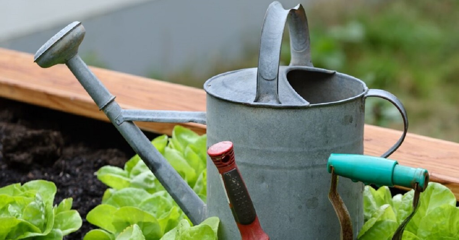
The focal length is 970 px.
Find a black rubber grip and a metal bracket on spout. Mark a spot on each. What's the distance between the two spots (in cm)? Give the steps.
Black rubber grip: at (239, 198), depth ≈ 115.7 cm
Metal bracket on spout: at (160, 116), depth ≈ 132.8 cm
Gap across the image ≈ 14.5 cm
Depth gap = 132.8 - 115.7 = 17.1 cm
Total distance = √(gap across the image² + depth gap²) = √(14.5² + 17.1²) = 22.4 cm
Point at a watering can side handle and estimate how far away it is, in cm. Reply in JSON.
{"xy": [401, 111], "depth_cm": 125.3}
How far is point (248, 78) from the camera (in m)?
1.341
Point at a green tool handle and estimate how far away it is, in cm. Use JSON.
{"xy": [377, 171], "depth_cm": 114.6}
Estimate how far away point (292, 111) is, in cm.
121.7
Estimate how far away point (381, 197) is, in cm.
149.4
